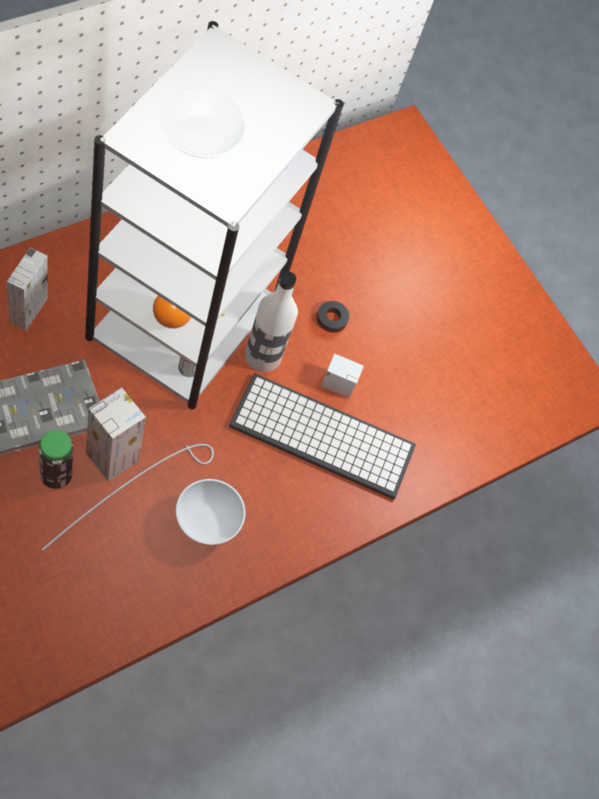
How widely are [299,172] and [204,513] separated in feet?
2.186

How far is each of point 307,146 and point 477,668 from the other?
51.46 inches

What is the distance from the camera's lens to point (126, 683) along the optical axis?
270.7cm

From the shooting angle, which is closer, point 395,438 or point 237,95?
point 237,95

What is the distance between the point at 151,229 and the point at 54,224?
70.8cm

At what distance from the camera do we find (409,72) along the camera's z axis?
368.9 cm

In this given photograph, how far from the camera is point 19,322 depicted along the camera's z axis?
2342 mm

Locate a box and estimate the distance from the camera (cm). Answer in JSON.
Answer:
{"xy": [27, 289], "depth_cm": 224.3}

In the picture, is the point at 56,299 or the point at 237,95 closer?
the point at 237,95

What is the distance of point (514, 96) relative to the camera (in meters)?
3.726

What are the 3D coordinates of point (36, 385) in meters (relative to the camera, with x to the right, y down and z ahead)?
(-0.509, -0.028, 2.294)

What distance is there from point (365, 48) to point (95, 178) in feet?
3.176

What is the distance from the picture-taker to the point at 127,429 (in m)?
2.094

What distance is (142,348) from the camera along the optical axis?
2.379 meters

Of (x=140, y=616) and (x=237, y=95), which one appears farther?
(x=140, y=616)

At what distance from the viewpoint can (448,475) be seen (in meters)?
2.393

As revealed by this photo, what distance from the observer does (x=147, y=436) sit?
2.311 metres

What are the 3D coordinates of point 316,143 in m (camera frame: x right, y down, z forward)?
(0.038, -0.583, 2.706)
